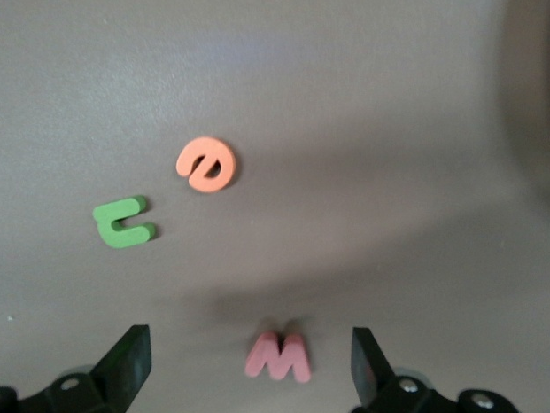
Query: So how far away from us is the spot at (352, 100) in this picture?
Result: The camera is 16.0 centimetres from the spot at (352, 100).
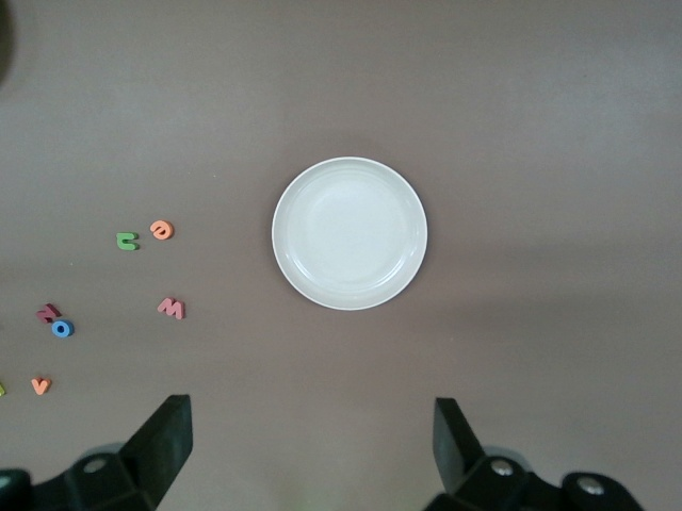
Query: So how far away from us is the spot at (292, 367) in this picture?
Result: The camera is 59.4 centimetres from the spot at (292, 367).
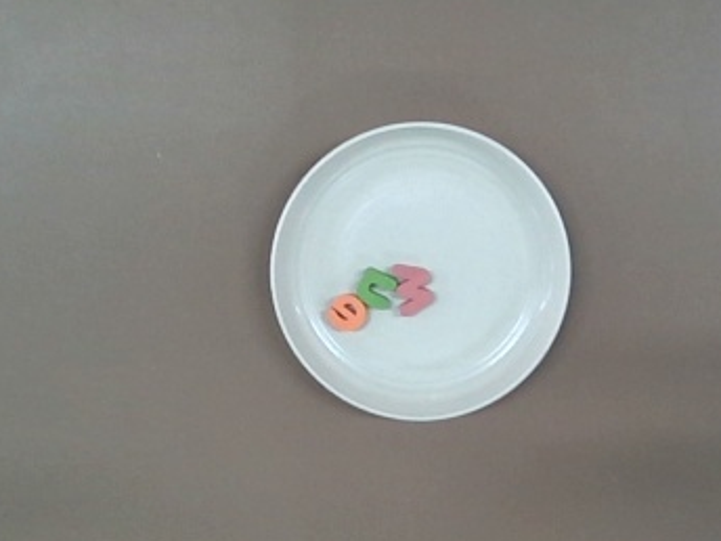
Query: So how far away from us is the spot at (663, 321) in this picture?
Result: The camera is 55.3 centimetres from the spot at (663, 321).
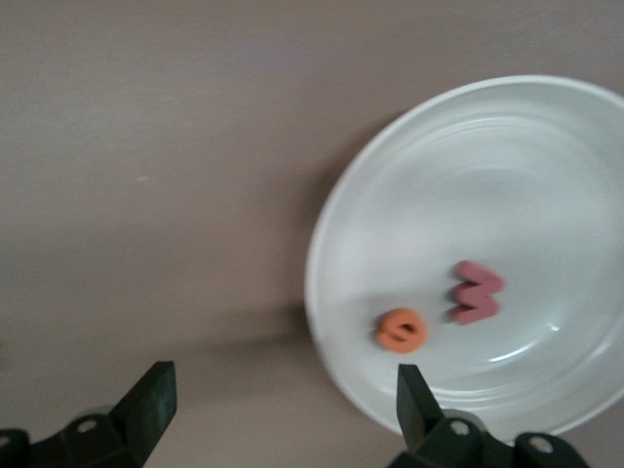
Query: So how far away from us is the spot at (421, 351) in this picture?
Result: The camera is 22.0 centimetres from the spot at (421, 351).
